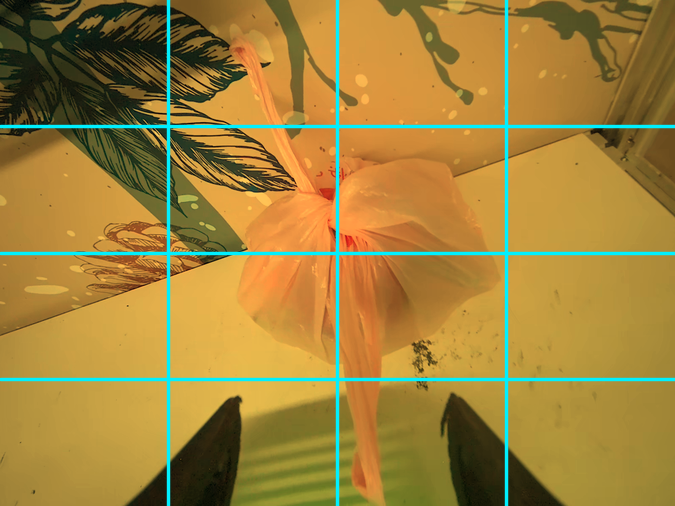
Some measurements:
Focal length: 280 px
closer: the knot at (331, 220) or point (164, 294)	The knot at (331, 220)
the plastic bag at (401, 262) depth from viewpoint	252 millimeters
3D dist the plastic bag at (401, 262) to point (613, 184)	283 millimeters
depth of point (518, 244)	320 millimeters
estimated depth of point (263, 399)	327 millimeters
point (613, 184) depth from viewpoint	319 millimeters
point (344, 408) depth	293 millimeters
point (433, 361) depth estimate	287 millimeters
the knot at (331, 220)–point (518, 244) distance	223 millimeters
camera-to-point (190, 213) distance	432 millimeters
